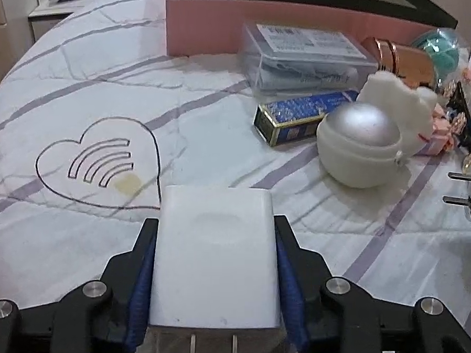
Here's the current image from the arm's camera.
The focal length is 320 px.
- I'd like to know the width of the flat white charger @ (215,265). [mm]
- 37 millimetres.
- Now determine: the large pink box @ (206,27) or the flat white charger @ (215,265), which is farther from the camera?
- The large pink box.
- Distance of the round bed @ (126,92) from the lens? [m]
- 0.197 metres.
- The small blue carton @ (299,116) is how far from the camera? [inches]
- 6.9 inches.
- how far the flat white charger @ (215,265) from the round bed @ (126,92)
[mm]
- 137 millimetres.
